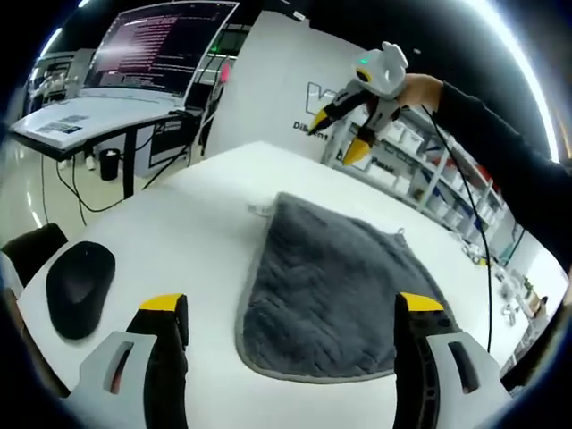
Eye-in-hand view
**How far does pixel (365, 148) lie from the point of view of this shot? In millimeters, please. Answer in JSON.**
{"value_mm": 257}

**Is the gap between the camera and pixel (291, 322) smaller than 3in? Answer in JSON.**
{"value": false}

